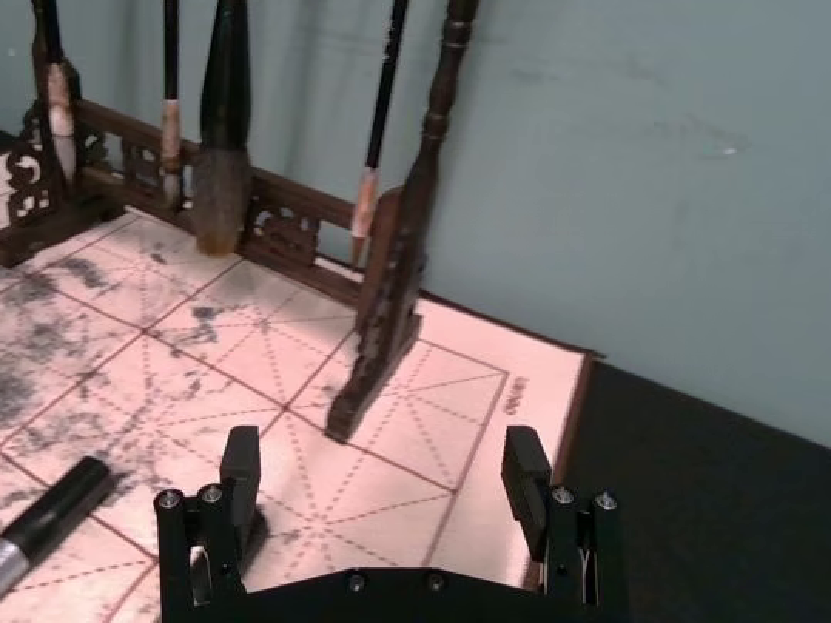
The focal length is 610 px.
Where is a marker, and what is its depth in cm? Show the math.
Position in the image: (40, 529)
Edge pixels: (0, 534), (32, 567)
Apparent size = √((32 − 0)² + (567 − 534)²) = 46 px
Actual size ≈ 1.8 cm
Distance = focal length × actual size / apparent size = 610 × 1.8 / 46 = 23.9 cm
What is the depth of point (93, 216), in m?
0.436
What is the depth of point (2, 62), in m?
0.522
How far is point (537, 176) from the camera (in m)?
0.372
